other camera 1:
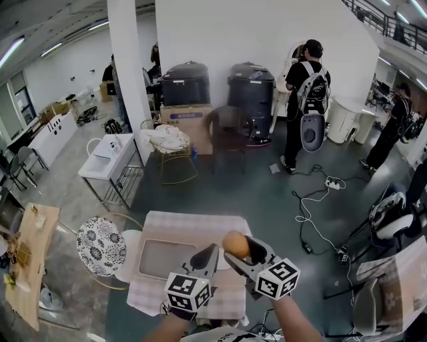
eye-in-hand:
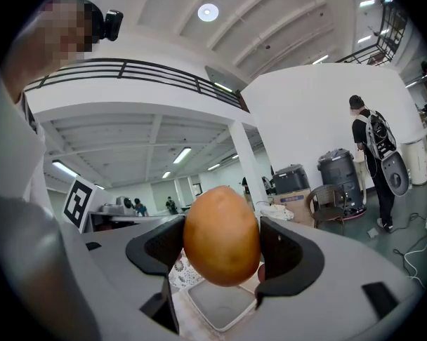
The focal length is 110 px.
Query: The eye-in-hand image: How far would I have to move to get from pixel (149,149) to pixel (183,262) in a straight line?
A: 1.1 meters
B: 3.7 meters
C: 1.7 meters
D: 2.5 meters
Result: D
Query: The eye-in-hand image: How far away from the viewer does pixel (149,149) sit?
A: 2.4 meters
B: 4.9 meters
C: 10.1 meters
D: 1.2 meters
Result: A
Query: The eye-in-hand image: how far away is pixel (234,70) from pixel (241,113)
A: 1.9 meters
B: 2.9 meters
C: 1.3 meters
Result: B
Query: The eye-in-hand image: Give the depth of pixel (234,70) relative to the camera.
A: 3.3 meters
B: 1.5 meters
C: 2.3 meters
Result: A
